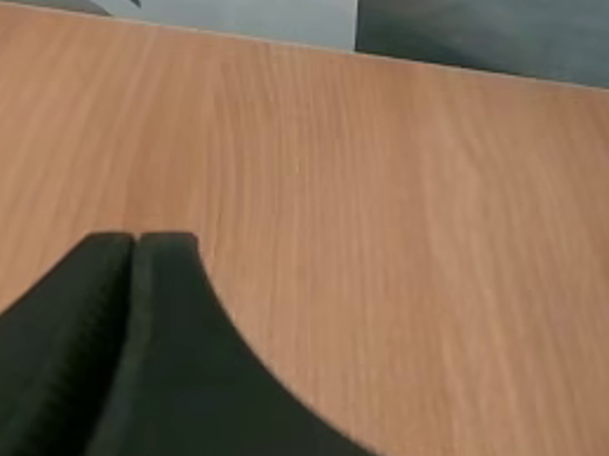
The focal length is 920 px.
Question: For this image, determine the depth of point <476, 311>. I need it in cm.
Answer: About 32.3 cm

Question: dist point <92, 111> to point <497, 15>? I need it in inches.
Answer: About 8.0 in

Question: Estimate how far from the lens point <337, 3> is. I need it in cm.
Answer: About 45.0 cm

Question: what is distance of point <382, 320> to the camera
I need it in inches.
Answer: About 12.3 in

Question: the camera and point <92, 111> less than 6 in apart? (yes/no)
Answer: No

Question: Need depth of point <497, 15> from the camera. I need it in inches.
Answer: About 17.5 in

